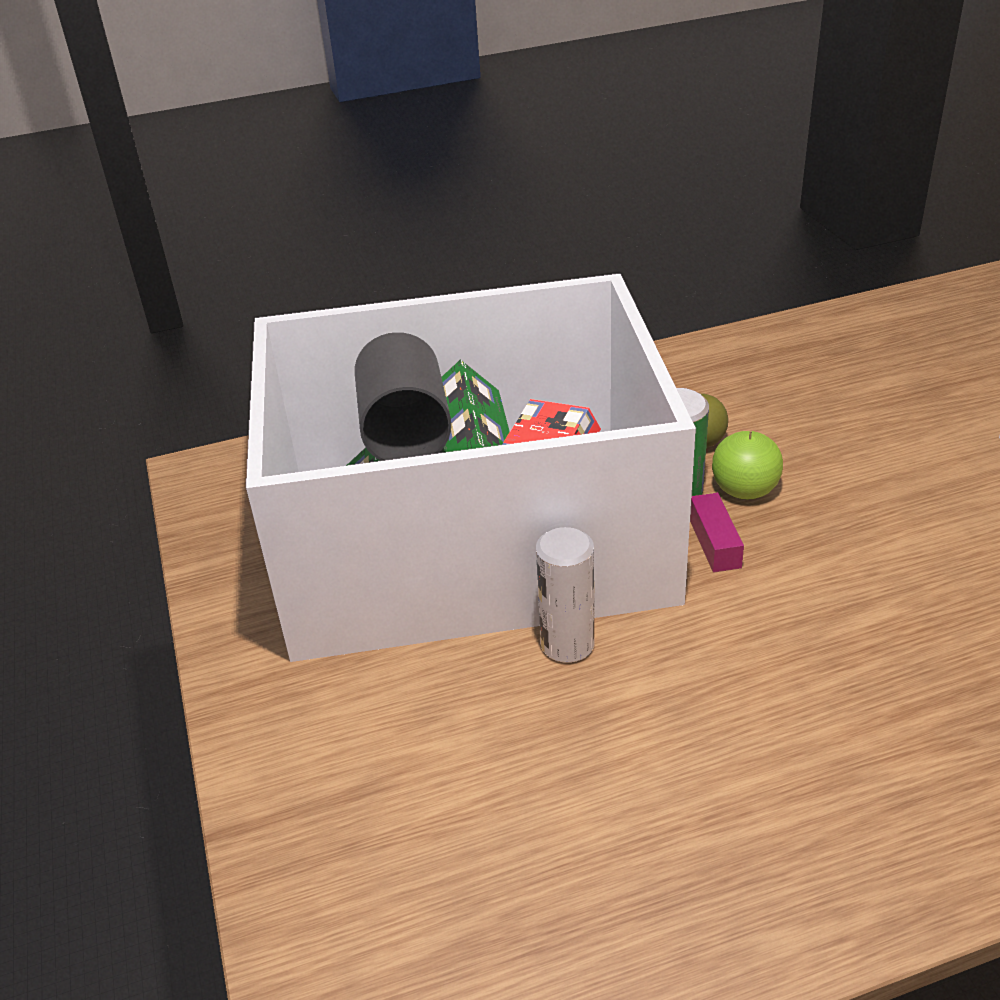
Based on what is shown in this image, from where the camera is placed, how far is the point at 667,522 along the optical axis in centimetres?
107.8

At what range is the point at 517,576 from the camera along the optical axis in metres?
1.093

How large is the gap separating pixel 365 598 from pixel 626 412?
36.9 centimetres

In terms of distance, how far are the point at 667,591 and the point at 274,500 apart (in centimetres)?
40.3

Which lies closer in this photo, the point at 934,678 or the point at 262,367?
the point at 934,678

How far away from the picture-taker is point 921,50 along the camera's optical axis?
8.884 feet

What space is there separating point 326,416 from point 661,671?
0.484m

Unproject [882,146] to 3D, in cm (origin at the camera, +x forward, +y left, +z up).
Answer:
(283.4, -95.8, 88.5)

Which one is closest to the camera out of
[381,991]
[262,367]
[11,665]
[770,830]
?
[381,991]

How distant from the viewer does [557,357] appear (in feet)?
4.216

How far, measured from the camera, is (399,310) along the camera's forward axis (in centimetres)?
121.9

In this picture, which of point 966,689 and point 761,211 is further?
point 761,211

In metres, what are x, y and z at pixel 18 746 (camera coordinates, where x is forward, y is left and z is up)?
(1.847, 0.786, -0.402)

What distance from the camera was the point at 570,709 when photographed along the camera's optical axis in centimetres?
105.3

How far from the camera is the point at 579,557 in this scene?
3.336ft

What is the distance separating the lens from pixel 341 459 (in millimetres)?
1330

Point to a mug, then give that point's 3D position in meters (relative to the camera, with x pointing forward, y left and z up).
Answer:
(402, 410), at (1.153, 0.099, 0.091)

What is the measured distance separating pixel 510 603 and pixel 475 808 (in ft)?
0.715
